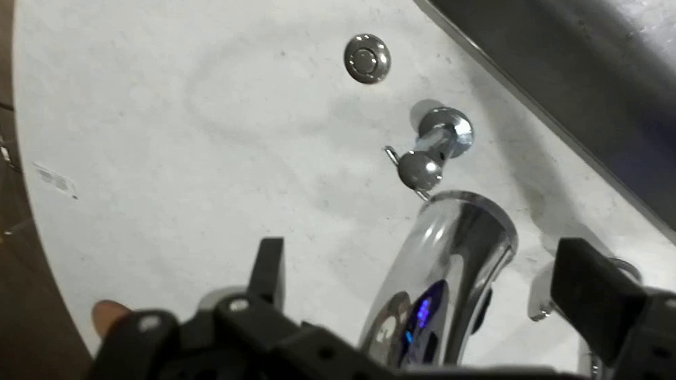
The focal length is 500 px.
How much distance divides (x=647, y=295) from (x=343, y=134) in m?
0.415

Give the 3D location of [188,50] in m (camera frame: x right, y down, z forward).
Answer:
(-0.168, -0.157, 0.561)

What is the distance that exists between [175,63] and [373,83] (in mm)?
247

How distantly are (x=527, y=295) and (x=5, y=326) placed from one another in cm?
460.0

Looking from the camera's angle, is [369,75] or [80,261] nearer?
[369,75]

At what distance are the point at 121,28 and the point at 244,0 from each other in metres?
0.188

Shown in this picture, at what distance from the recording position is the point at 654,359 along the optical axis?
0.091 m

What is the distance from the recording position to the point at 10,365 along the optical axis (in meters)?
4.373

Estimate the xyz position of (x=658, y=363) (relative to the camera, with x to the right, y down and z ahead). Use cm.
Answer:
(5.7, 3.1, 9.0)

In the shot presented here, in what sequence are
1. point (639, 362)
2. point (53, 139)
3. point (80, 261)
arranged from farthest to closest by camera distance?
point (80, 261)
point (53, 139)
point (639, 362)

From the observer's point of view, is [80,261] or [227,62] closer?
[227,62]

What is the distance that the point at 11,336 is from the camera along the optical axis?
4030 mm

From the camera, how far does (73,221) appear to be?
863 millimetres

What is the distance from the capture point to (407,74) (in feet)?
1.518

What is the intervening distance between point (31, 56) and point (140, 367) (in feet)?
2.471

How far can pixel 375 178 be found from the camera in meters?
0.534

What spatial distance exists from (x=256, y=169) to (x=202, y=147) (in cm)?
8.2

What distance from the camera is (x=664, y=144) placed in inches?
22.75

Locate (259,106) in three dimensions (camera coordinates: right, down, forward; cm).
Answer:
(-8.8, -9.3, 55.5)

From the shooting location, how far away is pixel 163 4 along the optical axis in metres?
0.547

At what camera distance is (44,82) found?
709mm

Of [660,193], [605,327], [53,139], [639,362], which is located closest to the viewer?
[639,362]

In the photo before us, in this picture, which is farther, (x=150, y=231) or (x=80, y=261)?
(x=80, y=261)
